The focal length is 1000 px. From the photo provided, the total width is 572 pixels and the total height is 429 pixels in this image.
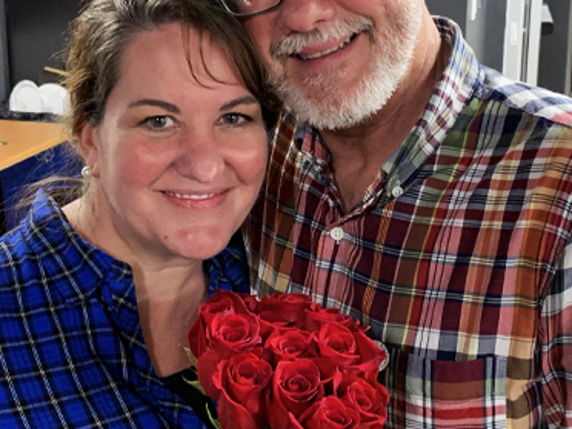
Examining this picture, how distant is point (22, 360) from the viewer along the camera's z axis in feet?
3.92

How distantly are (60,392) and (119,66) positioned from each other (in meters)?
0.40

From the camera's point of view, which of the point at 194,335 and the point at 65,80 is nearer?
the point at 194,335

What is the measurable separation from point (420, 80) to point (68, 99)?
49cm

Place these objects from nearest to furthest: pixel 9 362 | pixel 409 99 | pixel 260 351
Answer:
pixel 260 351, pixel 9 362, pixel 409 99

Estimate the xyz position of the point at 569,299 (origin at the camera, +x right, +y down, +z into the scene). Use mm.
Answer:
(331, 98, 1162)

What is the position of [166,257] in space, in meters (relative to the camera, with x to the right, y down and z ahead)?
(-0.16, 0.06, 1.33)

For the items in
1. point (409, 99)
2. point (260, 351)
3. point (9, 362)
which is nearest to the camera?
point (260, 351)

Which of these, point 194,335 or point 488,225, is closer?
point 194,335

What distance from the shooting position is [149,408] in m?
1.23

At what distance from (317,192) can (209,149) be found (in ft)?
0.75

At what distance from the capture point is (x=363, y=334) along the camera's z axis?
38.9 inches

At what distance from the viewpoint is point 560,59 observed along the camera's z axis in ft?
24.9

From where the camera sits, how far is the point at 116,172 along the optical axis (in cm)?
123

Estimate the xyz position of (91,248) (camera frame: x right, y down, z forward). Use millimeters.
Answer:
(-246, 43, 1268)

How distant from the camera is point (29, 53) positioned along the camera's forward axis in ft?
19.2

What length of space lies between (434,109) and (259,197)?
316 millimetres

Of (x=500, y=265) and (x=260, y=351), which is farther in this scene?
(x=500, y=265)

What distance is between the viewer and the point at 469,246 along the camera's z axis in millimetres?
1231

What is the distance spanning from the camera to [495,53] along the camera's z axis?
577 centimetres

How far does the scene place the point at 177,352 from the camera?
1.33m

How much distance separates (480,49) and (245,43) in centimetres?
475

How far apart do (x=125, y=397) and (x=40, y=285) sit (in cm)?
18
